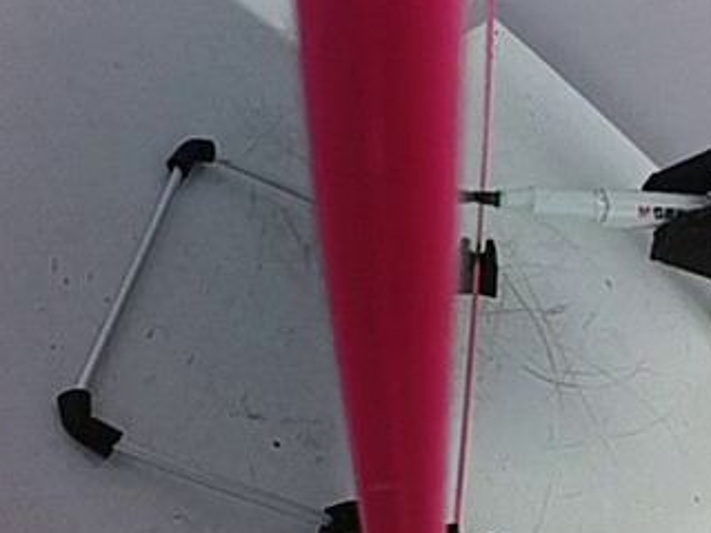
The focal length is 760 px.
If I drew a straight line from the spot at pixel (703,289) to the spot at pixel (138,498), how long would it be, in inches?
Around 19.0 in, point to point.
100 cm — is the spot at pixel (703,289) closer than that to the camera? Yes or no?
yes
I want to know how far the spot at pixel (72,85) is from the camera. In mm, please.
Its depth is about 325 mm.
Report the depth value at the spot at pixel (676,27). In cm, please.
The camera is 61.2 cm from the spot at pixel (676,27).
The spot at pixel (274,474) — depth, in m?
It's roughly 0.275 m from the lens.
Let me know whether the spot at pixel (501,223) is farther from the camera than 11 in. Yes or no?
yes
